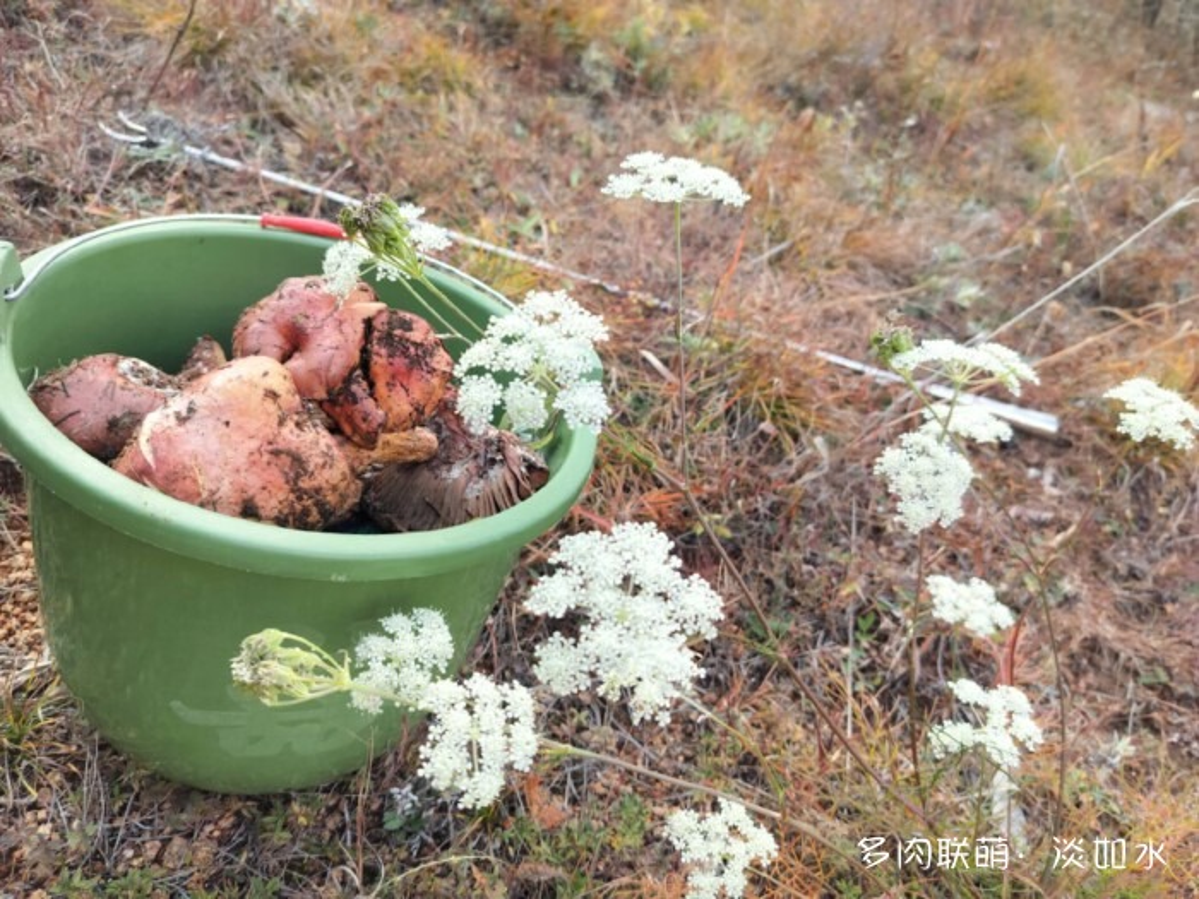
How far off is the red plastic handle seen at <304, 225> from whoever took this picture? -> ~37.9 inches
